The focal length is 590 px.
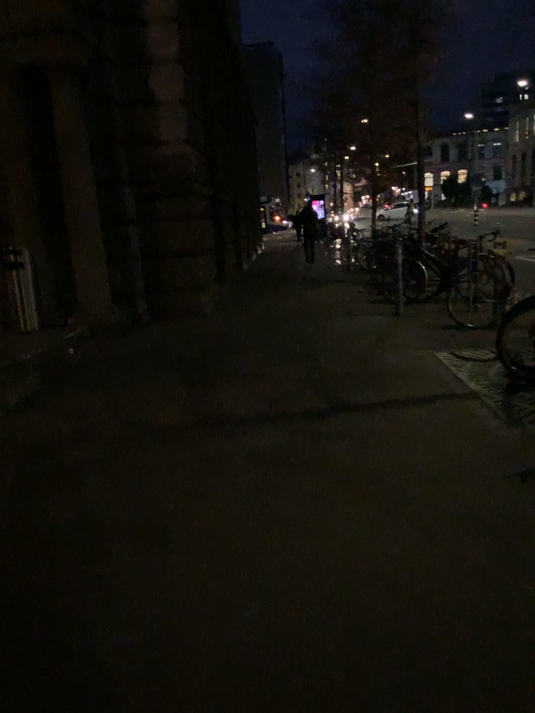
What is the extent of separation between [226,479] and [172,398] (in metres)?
1.60

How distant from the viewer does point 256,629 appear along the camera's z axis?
209 cm

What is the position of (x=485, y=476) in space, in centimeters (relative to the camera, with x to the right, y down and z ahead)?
(118, 69, 319)

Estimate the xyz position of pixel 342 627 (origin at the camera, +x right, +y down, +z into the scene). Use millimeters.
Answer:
(271, 984, 2090)

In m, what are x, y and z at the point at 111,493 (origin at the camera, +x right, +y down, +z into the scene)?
(-0.84, 0.78, 3.19)

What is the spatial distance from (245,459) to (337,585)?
1336 millimetres

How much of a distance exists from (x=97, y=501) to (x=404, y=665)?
5.93ft

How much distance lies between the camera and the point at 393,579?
234 centimetres

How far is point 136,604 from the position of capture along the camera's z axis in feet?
7.41

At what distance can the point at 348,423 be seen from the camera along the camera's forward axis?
4.08 m

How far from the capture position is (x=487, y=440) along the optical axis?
3689mm

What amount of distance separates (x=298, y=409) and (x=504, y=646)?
2552 mm

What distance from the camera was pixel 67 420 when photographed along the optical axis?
4410 mm

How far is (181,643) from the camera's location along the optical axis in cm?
204

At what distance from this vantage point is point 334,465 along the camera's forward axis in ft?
11.2

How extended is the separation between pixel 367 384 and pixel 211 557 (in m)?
2.66

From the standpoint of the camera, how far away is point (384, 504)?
2.94m
